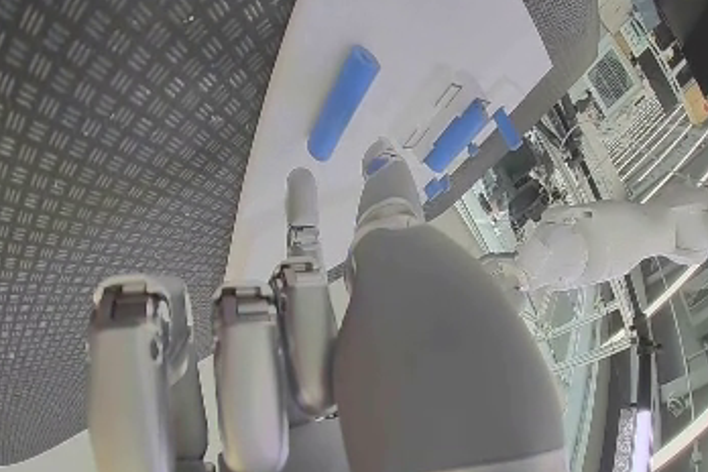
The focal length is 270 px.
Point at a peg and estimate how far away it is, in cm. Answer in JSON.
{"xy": [342, 104], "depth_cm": 11.5}
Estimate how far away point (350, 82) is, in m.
0.108
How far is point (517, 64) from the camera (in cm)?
22.0
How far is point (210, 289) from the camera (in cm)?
22.0
